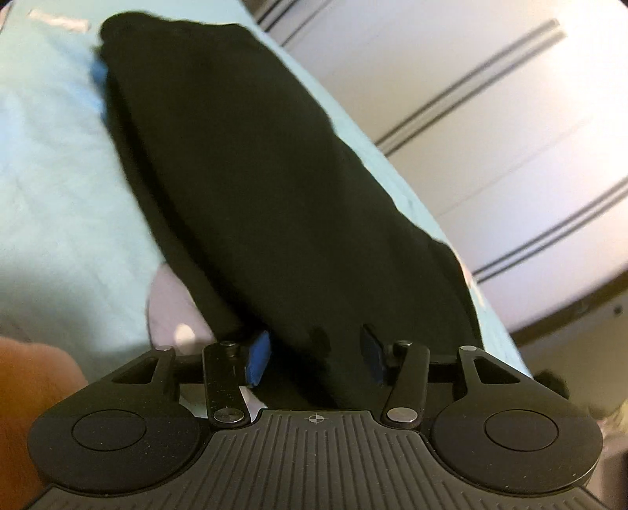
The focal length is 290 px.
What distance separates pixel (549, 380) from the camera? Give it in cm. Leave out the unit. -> 132.7
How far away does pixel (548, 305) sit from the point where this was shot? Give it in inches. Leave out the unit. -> 45.7
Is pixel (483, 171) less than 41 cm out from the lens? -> No.
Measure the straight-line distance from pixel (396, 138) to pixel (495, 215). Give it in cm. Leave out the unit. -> 54.4
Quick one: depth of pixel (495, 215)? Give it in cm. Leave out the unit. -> 108.1
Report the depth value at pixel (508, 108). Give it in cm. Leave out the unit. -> 82.4
